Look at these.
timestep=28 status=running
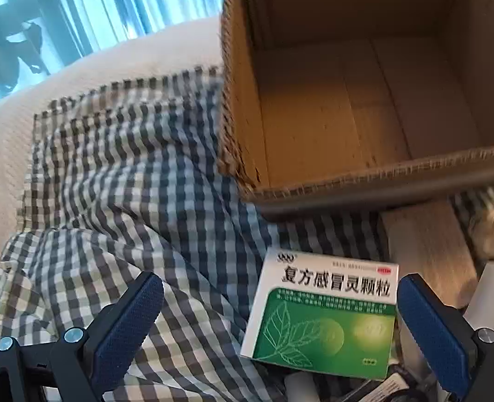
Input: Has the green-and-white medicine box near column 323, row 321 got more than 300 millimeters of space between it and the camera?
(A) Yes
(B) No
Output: (B)
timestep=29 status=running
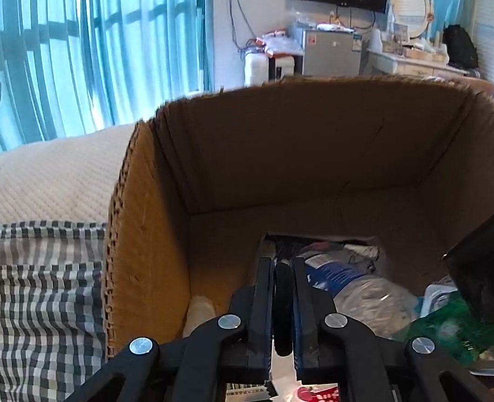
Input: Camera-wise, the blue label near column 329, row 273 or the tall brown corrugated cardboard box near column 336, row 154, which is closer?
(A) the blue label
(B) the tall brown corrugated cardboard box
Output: (A)
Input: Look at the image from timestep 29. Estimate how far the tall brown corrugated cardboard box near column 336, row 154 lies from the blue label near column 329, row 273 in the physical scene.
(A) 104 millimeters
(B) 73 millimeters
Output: (A)
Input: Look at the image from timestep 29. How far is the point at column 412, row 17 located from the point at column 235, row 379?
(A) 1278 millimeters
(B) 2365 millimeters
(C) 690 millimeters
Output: (B)
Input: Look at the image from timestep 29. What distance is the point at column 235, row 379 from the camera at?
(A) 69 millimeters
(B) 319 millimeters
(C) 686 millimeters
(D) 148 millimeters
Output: (A)
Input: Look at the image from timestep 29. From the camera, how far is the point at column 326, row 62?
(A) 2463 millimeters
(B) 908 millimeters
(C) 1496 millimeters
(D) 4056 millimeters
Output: (C)
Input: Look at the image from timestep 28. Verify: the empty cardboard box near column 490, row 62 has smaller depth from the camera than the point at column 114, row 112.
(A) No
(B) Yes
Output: (B)
